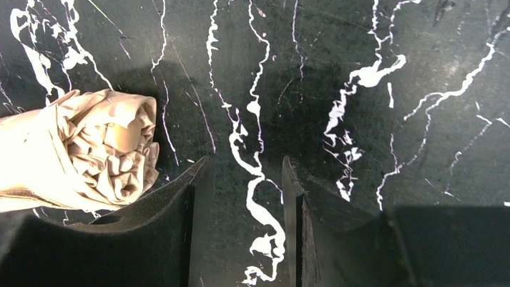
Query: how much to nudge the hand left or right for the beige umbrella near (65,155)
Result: 8.0 cm to the left
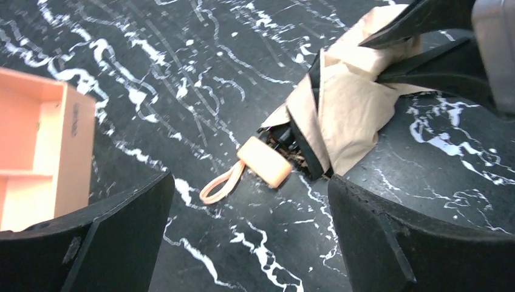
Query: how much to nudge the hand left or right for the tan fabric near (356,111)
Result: 7.4 cm to the right
